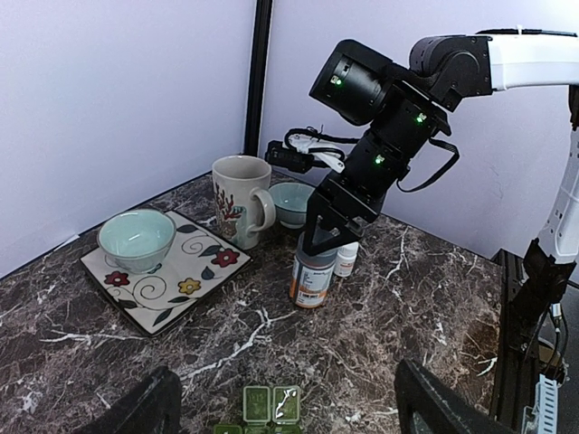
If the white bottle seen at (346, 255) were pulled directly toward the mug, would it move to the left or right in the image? left
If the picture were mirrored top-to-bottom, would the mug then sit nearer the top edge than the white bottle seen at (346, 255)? no
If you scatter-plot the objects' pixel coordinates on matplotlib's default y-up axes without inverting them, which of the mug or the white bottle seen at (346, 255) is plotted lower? the mug
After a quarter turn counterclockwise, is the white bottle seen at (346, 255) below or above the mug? above
